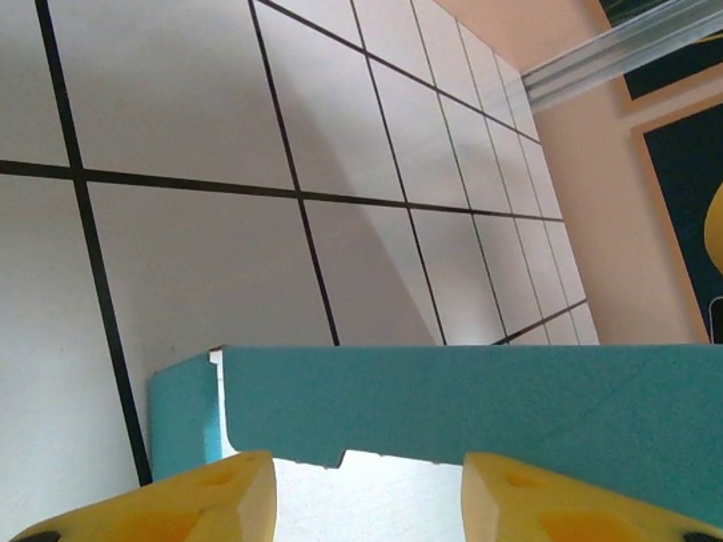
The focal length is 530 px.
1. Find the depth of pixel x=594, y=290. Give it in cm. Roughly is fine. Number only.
66
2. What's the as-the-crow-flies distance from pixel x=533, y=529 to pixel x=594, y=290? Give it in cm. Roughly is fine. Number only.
66
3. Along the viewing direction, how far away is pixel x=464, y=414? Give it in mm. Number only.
91
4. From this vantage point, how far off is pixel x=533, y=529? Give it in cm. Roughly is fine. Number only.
6
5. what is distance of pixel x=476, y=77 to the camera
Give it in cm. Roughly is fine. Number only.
51
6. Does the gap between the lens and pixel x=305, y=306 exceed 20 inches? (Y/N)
N.
